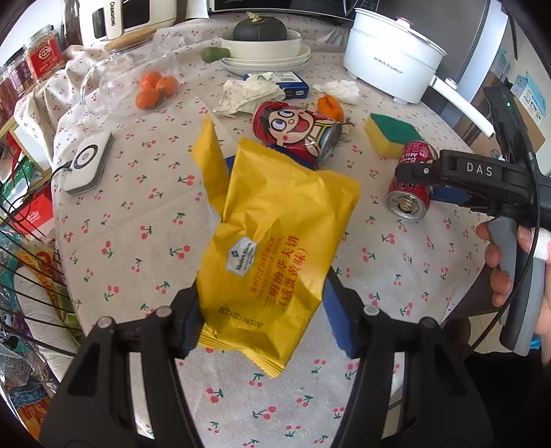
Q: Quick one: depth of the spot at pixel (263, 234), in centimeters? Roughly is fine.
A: Somewhere near 10 cm.
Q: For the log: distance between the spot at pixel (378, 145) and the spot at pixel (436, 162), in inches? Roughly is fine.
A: They're about 5 in apart.
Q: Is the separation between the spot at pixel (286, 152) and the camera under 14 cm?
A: nope
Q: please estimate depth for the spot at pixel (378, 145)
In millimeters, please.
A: It's roughly 236 mm from the lens.
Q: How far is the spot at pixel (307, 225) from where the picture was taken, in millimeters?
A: The depth is 103 mm.
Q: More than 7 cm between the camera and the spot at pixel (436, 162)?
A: yep
